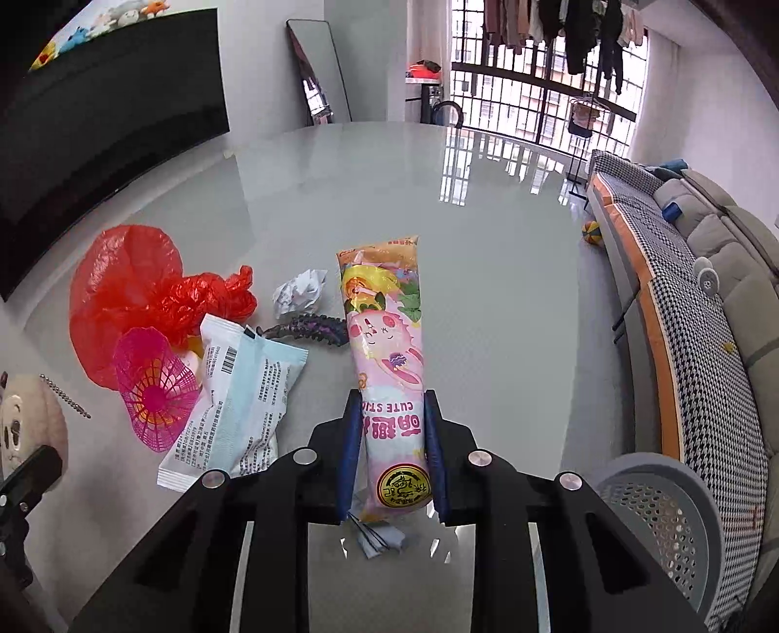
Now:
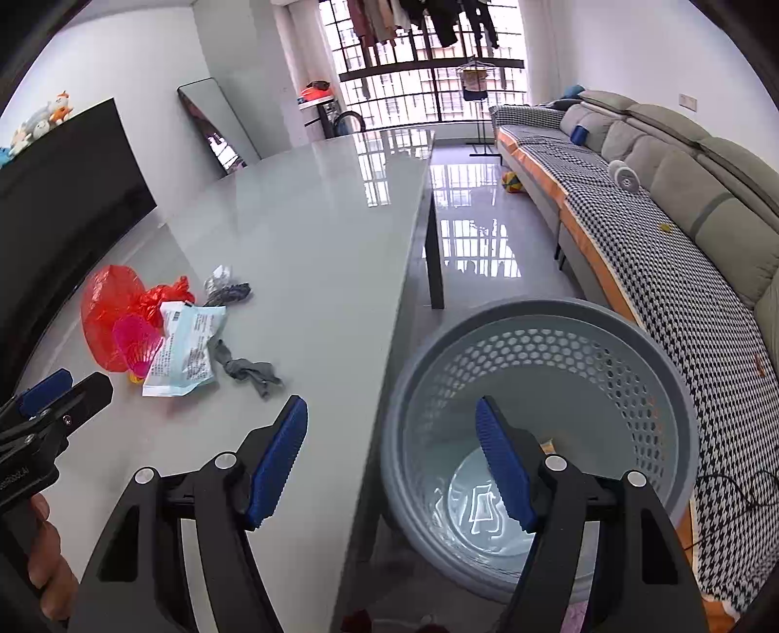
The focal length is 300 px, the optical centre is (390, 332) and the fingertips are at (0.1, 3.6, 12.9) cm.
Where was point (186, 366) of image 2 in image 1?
[238, 463]
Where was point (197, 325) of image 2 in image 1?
[264, 391]
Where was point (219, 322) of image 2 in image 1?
[295, 377]
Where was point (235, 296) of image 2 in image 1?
[325, 336]
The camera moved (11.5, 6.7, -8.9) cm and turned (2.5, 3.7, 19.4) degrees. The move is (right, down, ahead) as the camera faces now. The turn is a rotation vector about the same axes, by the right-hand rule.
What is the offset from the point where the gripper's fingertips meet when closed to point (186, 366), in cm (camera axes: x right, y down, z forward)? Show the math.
In image 1: (238, 463)
Lens distortion: too large to triangulate
Depth by eye ≈ 21.0 cm
Right of the camera ≈ -17.3 cm
Down from the camera ≈ 2.9 cm
Offset = (right, down, depth) − fingertips = (-17.3, 2.9, 21.0) − (0.1, 3.6, 12.9) = (-17.4, -0.7, 8.1) cm
Between the fingers? no
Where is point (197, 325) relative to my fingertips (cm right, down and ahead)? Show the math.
In image 1: (264, 391)
Lens distortion: large, but it has little effect on this depth
Corrected for the turn = (264, 391) rotated by (-2.5, -3.7, -19.4) degrees = (270, 450)
Parallax in y = 450 − 325 = 125 px
Pixels from centre = 450 − 332 = 118 px
Depth = (focal length × move down − pixels from centre × move ahead) ÷ parallax = (300 × 6.7 − 118 × (-8.9)) ÷ 125 = (2010 − (-1050.2)) ÷ 125 = 3060.2 ÷ 125 = 24.5 cm
Right of the camera ≈ -18.5 cm
Down from the camera ≈ -0.6 cm
Offset = (right, down, depth) − fingertips = (-18.5, -0.6, 24.5) − (0.1, 3.6, 12.9) = (-18.6, -4.2, 11.6) cm
Between the fingers? no
